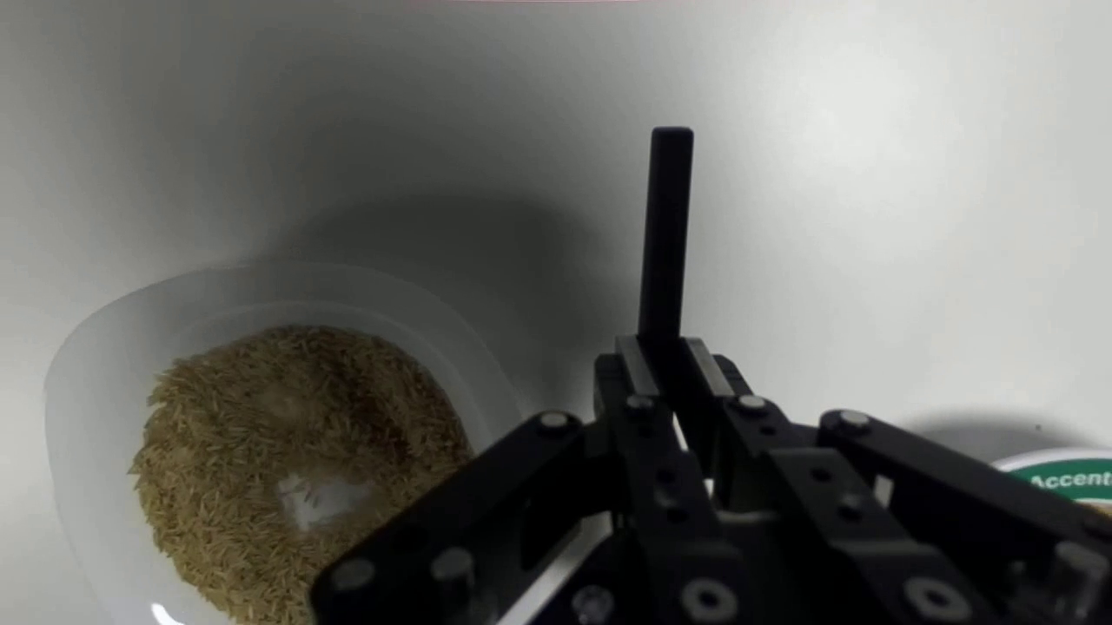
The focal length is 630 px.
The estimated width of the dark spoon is 10 millimeters.
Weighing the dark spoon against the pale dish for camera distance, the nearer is the dark spoon.
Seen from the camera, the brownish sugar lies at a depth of 293 millimeters.
